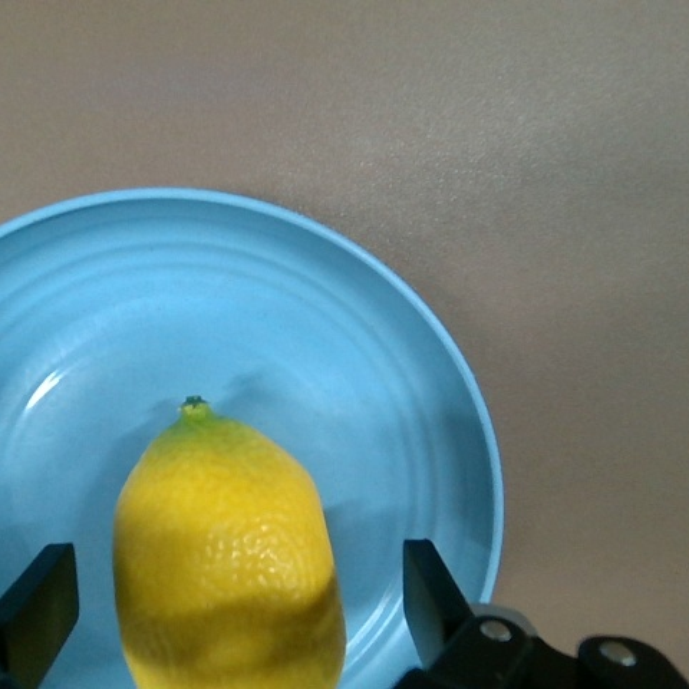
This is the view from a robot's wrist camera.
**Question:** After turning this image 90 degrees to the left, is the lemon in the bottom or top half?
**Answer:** bottom

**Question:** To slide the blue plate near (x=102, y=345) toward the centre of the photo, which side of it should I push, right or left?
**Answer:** left

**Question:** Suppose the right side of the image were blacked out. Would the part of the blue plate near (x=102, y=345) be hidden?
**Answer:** no

